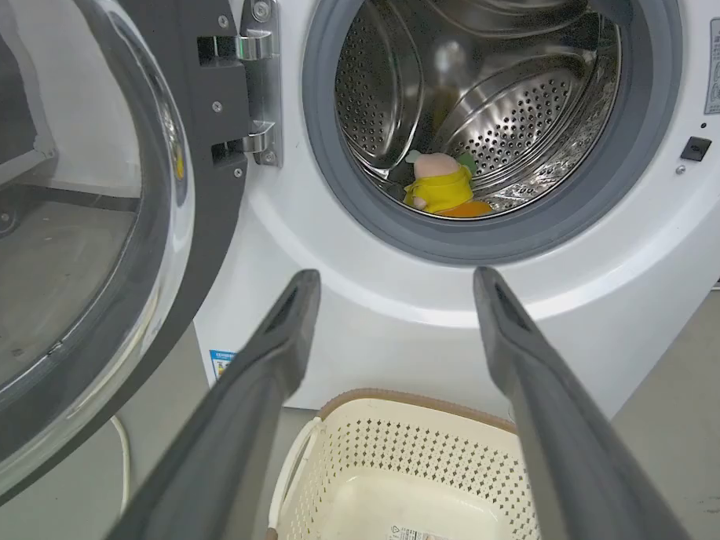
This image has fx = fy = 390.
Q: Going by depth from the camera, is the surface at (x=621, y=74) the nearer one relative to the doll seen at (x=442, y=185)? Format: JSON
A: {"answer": true}
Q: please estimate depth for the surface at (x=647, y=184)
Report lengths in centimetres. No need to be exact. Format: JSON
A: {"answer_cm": 35}
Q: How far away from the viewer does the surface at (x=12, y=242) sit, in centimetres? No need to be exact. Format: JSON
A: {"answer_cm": 25}
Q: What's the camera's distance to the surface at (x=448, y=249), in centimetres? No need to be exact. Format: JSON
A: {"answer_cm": 43}
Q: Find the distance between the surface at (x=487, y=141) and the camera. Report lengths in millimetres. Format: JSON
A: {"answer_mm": 718}
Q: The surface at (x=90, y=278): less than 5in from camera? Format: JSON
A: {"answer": false}
